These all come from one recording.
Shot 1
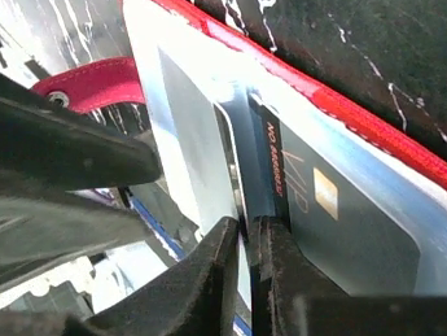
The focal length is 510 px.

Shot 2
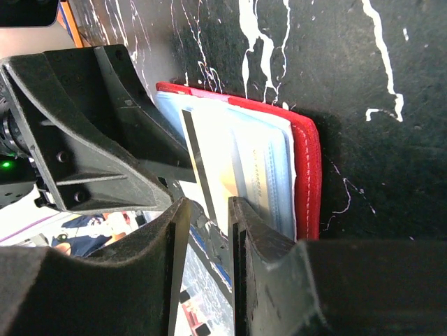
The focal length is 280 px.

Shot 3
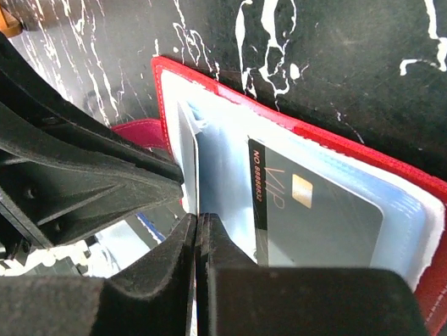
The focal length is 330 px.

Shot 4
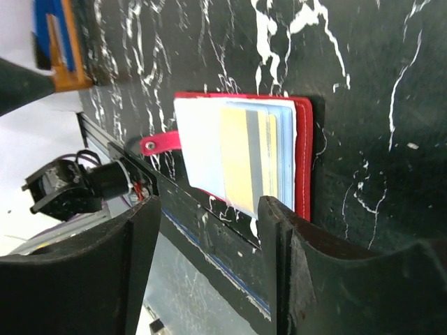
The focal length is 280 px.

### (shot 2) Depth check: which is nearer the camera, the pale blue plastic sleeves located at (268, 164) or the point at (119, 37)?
the pale blue plastic sleeves located at (268, 164)

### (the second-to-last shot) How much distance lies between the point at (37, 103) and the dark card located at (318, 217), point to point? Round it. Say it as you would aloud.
six inches

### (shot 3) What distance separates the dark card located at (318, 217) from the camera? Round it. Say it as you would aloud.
five inches

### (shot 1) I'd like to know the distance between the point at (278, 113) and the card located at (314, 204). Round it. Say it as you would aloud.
one inch

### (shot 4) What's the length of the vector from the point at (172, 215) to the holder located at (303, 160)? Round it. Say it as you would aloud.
eleven inches

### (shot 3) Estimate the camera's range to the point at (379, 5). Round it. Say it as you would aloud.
three inches

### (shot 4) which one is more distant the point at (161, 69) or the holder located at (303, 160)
the point at (161, 69)

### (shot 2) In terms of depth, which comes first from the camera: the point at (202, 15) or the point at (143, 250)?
the point at (143, 250)

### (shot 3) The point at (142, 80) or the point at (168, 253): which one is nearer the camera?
the point at (168, 253)

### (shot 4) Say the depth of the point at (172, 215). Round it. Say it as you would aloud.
sixteen inches

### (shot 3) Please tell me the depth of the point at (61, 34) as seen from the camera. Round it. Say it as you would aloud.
twelve inches

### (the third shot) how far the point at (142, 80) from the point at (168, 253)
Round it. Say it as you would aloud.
five inches

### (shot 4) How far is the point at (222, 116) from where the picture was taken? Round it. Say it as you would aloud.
nine inches

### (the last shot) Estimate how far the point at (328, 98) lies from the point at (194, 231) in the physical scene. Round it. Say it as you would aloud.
ten inches

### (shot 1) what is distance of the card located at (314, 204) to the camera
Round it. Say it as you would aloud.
five inches

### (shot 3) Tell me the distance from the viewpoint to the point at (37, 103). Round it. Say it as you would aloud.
six inches

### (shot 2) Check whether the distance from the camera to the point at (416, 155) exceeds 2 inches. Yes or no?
yes

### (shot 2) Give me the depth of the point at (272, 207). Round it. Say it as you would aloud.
five inches

